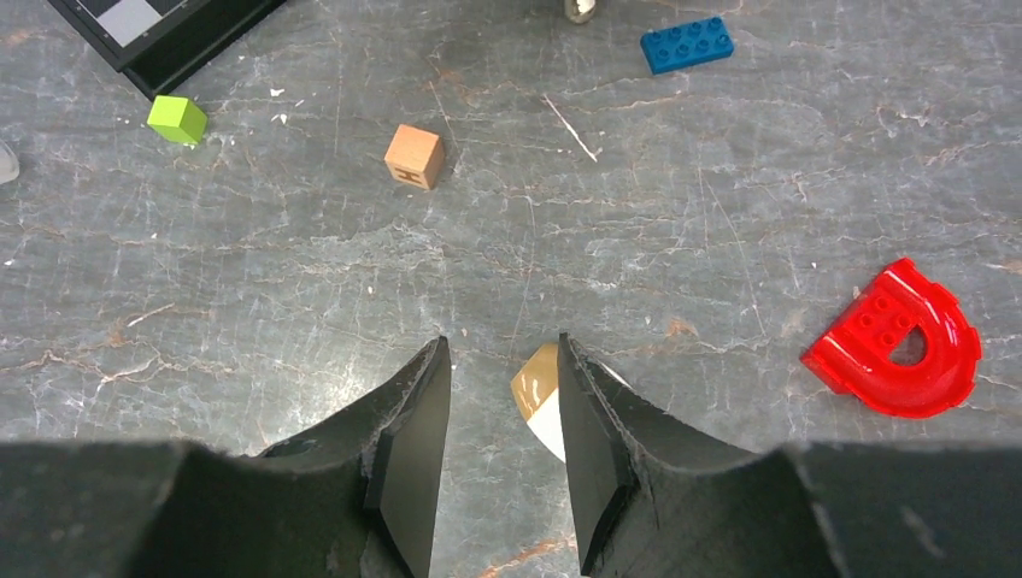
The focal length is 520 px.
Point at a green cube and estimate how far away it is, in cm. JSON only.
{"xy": [175, 114], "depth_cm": 37.6}
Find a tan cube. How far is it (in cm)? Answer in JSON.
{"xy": [413, 159], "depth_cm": 35.4}
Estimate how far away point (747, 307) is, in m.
0.35
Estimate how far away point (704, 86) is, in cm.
39.5
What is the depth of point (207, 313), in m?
0.36
